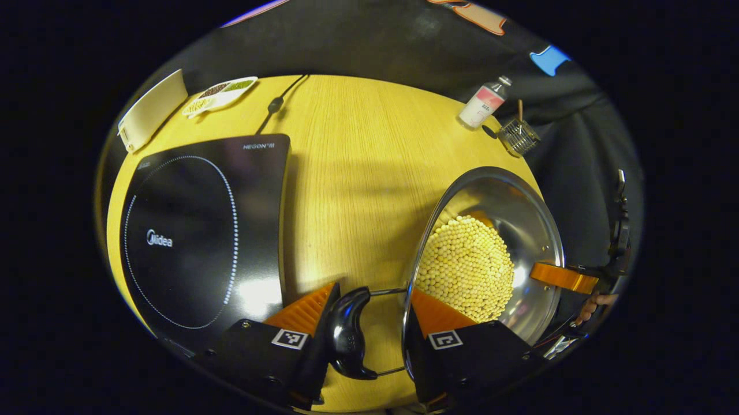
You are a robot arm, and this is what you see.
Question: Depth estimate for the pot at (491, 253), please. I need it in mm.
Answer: 194 millimeters

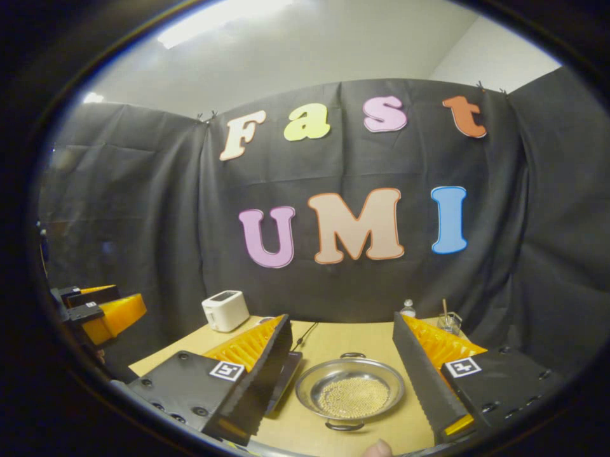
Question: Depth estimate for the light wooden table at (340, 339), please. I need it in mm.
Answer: 688 millimeters

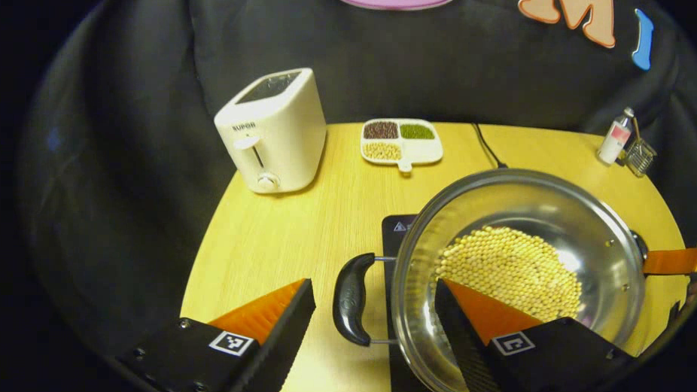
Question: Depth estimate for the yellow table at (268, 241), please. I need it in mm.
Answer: 314 millimeters

